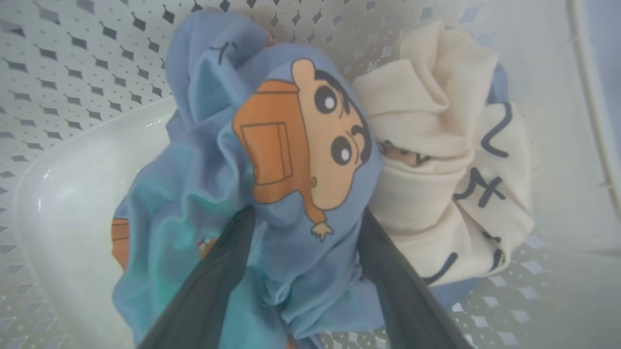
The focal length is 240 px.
depth from camera for the point at [555, 250]
Answer in a sentence. -> The image puts the point at [555, 250] at a depth of 10.1 cm.
depth from camera for the point at [122, 182]
Answer in a sentence. -> The image puts the point at [122, 182] at a depth of 15.5 cm.
depth from camera for the cream garment at [436, 159]
Answer in a sentence. -> The image puts the cream garment at [436, 159] at a depth of 8.2 cm.
depth from camera for the blue garment at [291, 145]
Answer in a sentence. -> The image puts the blue garment at [291, 145] at a depth of 7.5 cm.
depth from camera for the point at [520, 223]
Answer in a sentence. -> The image puts the point at [520, 223] at a depth of 9.9 cm.
depth from camera for the point at [89, 292]
Answer in a sentence. -> The image puts the point at [89, 292] at a depth of 14.8 cm.
closest to cam between the point at [530, 120] and the point at [97, 300]? Answer in a sentence. -> Between the point at [530, 120] and the point at [97, 300], the one more in the foreground is the point at [530, 120].
